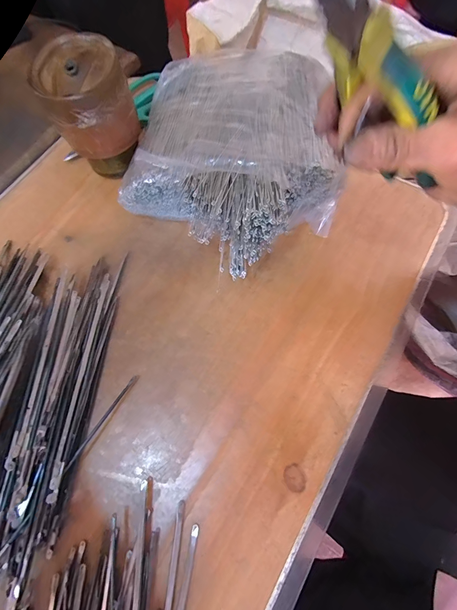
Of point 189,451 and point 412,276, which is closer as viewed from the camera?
point 189,451

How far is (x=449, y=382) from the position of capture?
49.1cm

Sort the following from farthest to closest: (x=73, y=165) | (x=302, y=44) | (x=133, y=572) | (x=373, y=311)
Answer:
(x=302, y=44), (x=73, y=165), (x=373, y=311), (x=133, y=572)

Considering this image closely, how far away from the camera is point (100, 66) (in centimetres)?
28.1

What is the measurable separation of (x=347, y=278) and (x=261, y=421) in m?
0.168

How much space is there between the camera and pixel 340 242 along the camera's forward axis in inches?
12.55

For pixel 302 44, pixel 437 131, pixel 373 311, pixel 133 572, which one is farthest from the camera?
pixel 302 44

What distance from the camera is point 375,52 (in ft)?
0.451

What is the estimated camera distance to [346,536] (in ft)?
1.076

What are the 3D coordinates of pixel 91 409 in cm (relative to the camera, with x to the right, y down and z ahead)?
(-12.6, 9.6, 27.2)

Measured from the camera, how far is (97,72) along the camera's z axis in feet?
0.914

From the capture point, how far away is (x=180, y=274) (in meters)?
0.311

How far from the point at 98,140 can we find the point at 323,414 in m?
0.346

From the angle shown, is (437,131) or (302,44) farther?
(302,44)

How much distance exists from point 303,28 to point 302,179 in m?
0.309

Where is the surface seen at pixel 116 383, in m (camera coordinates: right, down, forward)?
(-0.105, 0.073, 0.278)

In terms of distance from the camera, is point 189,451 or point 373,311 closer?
point 189,451

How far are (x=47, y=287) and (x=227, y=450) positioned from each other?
24.7 centimetres

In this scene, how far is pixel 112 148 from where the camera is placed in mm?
316

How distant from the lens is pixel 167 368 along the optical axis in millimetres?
281

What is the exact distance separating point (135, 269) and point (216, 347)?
0.122m

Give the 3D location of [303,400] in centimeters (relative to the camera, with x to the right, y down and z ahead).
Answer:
(6.8, 8.6, 26.6)

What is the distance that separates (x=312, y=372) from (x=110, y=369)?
0.192 metres
